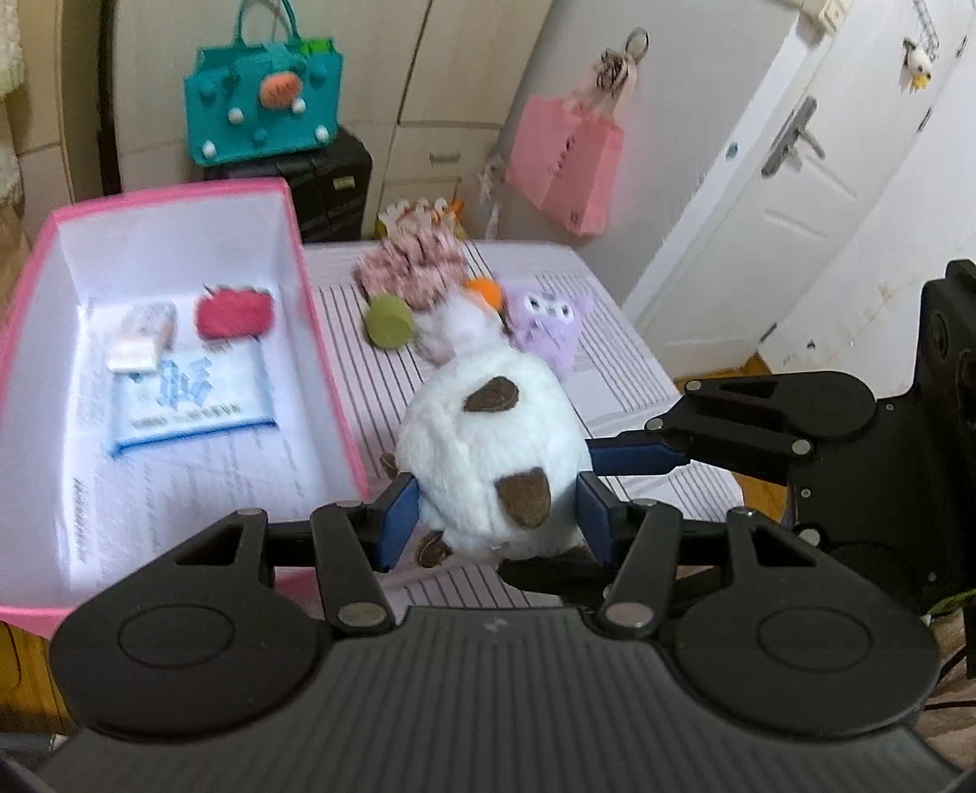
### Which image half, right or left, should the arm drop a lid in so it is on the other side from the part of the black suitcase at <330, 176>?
right

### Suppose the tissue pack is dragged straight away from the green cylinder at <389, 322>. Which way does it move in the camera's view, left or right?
left

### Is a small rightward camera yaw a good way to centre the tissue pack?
no

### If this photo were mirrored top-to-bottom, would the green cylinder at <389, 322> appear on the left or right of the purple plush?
left

